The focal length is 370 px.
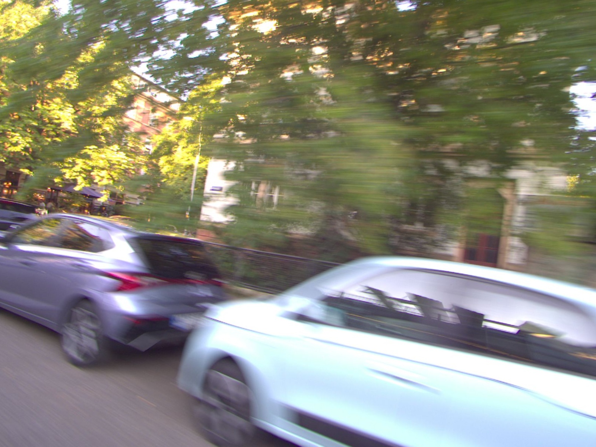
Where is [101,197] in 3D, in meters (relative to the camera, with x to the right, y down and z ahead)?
(-18.09, -2.30, 34.17)

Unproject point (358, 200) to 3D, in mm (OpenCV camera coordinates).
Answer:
(400, -146, 2447)

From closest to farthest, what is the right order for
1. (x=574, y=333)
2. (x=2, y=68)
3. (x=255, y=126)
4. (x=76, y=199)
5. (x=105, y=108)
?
1. (x=574, y=333)
2. (x=255, y=126)
3. (x=2, y=68)
4. (x=105, y=108)
5. (x=76, y=199)

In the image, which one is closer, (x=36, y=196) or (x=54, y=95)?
(x=54, y=95)

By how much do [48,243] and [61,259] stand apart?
0.54m

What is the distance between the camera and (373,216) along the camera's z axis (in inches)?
118

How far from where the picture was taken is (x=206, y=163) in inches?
125

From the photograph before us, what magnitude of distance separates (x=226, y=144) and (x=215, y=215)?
0.62 meters

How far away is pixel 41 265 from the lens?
4.11m

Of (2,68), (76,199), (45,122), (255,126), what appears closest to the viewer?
(255,126)

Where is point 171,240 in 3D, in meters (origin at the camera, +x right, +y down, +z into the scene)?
(-1.47, 0.19, 4.31)

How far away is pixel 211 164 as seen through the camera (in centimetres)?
320

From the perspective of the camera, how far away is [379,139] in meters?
3.21

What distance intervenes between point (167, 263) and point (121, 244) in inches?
18.7

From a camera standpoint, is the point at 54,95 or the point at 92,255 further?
the point at 54,95

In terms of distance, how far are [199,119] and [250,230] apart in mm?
1032

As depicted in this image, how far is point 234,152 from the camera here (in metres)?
3.27

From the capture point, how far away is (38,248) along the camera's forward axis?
455cm

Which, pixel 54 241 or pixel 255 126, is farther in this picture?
pixel 54 241

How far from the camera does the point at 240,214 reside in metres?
3.14

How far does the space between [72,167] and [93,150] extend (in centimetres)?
34

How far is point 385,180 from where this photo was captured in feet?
8.60

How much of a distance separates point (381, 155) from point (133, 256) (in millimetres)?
2564
